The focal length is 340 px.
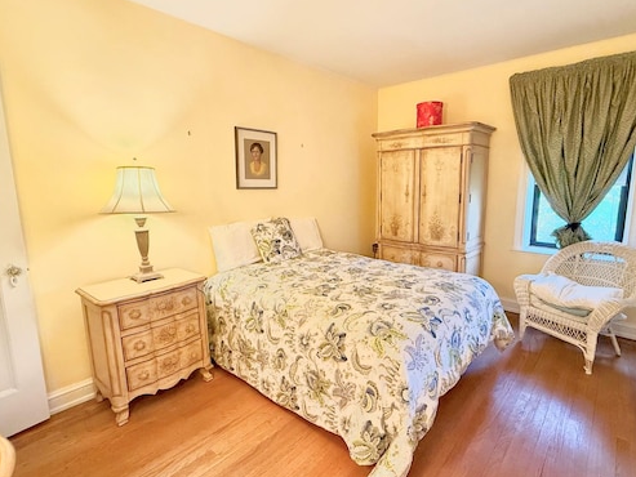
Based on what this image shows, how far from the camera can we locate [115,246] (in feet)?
7.89

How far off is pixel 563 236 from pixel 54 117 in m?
3.88

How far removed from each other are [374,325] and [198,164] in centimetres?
189

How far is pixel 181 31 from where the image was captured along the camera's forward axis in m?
2.55

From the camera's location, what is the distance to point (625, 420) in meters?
1.82

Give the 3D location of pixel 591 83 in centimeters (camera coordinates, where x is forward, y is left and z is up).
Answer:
(264, -229, 130)

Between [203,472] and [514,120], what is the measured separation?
12.0 ft

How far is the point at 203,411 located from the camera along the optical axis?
85.5 inches

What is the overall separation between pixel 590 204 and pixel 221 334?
3.20 m

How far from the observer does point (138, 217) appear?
2.38 meters

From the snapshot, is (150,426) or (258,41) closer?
(150,426)

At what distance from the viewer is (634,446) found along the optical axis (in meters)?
1.63

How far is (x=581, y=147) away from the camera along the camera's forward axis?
273cm

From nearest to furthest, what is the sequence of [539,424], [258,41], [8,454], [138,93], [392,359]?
[8,454], [392,359], [539,424], [138,93], [258,41]

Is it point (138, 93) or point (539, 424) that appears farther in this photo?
point (138, 93)

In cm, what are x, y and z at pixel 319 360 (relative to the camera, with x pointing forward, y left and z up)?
(184, -2, -65)

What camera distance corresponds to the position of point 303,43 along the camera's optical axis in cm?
288

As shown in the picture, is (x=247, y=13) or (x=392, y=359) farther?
(x=247, y=13)

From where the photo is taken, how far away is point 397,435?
1.49 meters

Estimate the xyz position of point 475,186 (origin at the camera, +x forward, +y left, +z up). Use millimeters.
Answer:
(3231, -1566, 515)

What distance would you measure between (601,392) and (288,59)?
11.8 feet

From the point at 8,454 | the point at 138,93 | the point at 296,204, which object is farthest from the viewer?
the point at 296,204

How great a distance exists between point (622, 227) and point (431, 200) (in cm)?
166
